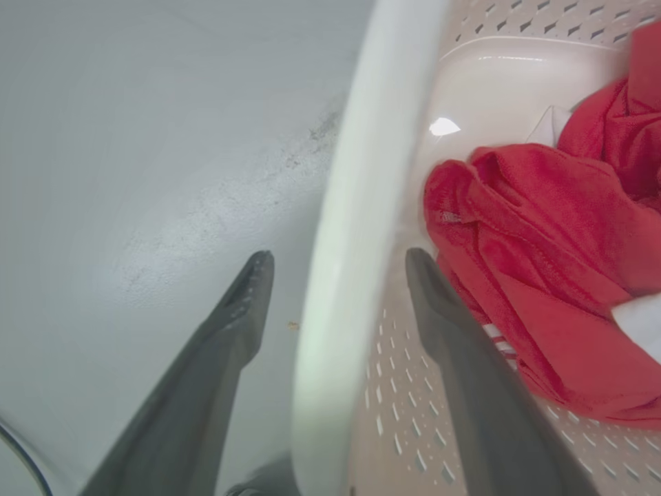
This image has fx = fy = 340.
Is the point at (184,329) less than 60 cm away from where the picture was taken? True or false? true
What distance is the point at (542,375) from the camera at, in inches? It's about 7.6 in away.
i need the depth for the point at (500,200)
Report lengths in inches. It's 7.1 in away.
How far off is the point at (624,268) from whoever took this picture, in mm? Roughly 158 mm.
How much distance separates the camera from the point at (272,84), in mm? About 215 mm.
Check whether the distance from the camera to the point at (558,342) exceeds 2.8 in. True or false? true
